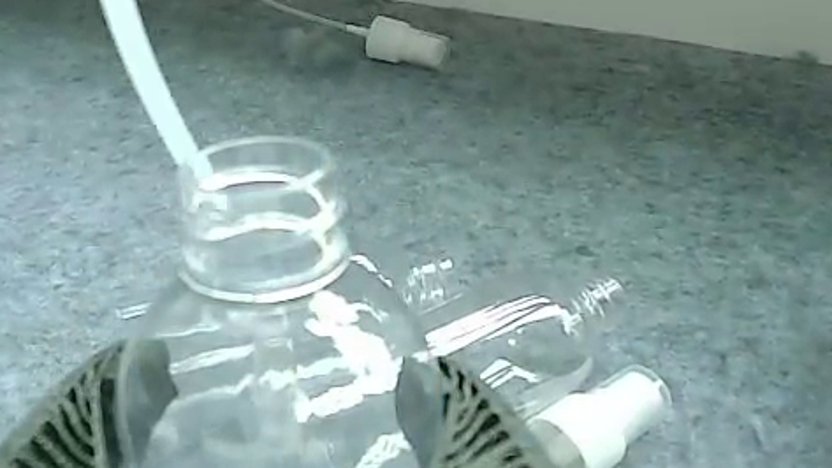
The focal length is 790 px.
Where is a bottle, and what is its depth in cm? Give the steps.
Position in the image: (280, 407)
Edge pixels: (116, 384), (440, 384)
Size in the image = 440 - 116 = 324 px
Physical size ≈ 4.4 cm
Depth = focal length · physical size / size in the image = 790 · 4.4 / 324 = 10.7 cm
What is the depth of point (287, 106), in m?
0.40
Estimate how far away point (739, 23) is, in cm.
40.4
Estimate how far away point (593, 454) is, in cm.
21.4
